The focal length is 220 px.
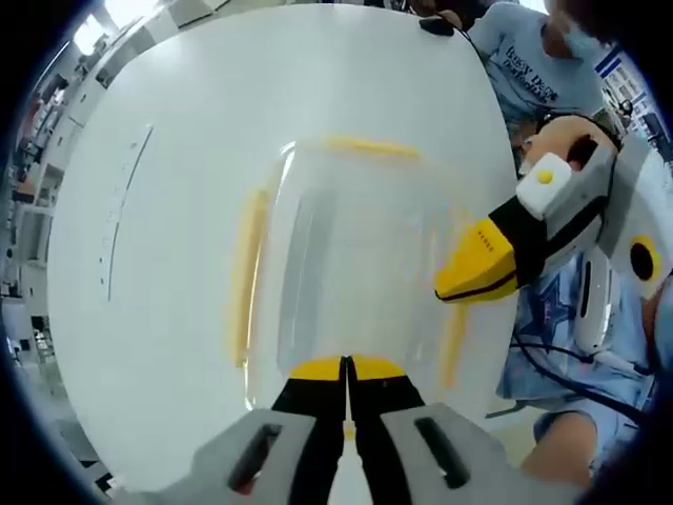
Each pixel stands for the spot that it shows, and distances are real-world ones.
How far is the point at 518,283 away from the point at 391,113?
226 millimetres

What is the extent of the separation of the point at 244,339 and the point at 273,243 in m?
0.099

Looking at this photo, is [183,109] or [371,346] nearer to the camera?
[371,346]

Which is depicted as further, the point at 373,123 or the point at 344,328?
the point at 373,123

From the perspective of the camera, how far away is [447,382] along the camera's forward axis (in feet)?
0.606

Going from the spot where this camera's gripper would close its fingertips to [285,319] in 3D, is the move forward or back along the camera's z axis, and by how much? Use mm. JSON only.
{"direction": "forward", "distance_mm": 68}

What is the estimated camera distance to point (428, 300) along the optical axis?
0.196 meters

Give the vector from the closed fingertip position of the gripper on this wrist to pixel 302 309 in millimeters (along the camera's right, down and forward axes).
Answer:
(-33, 3, 69)

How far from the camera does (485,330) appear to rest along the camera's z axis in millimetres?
192

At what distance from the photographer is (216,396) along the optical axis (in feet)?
0.588

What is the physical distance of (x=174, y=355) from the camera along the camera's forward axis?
0.602 ft

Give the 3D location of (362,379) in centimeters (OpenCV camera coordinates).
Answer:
(0.8, 4.8, 7.3)

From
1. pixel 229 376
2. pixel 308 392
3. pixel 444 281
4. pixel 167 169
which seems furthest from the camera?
pixel 167 169

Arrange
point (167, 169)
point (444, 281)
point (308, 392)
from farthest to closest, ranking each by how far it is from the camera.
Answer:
point (167, 169) → point (444, 281) → point (308, 392)

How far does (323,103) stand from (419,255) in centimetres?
20.4

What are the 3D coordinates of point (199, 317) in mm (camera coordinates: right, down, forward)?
(-150, 69, 190)

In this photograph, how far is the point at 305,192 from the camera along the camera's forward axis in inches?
8.16

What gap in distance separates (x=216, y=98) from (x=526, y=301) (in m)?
0.552

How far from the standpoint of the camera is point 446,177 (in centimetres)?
21.2

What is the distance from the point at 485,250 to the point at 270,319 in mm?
181

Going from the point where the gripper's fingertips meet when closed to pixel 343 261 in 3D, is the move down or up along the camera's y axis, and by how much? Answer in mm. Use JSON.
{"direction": "up", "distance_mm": 41}

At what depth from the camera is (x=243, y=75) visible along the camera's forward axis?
23.1 cm

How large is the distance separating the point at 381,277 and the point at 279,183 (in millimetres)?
134

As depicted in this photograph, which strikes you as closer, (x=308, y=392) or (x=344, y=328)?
(x=308, y=392)

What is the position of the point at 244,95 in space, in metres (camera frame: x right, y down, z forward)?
(-0.133, -0.212, 0.225)

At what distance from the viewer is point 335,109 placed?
0.220m

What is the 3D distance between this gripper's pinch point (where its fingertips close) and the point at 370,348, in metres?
0.082
